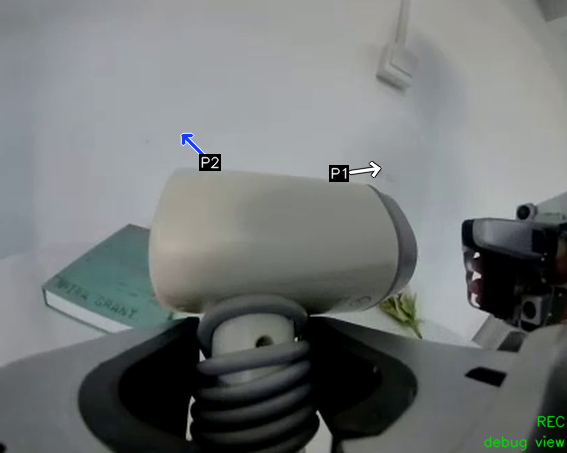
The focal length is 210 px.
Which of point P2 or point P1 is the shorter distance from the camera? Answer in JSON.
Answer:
{"value": "point P2"}
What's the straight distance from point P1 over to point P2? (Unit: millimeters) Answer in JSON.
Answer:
{"value_mm": 479}
